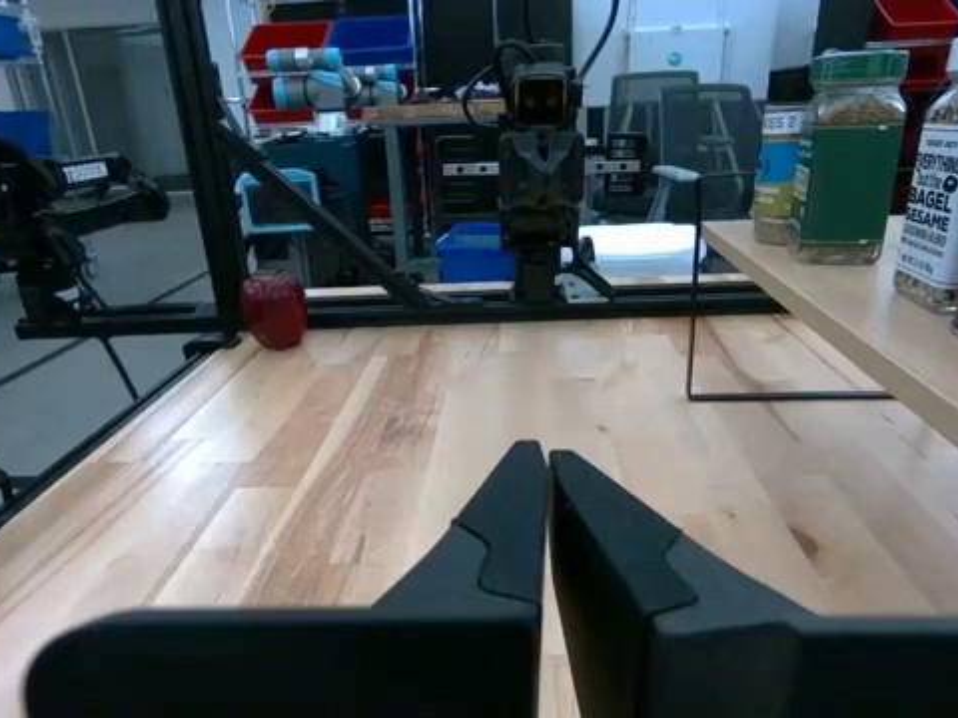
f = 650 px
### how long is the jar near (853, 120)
10.6 centimeters

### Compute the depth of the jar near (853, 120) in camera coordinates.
32.9 centimeters

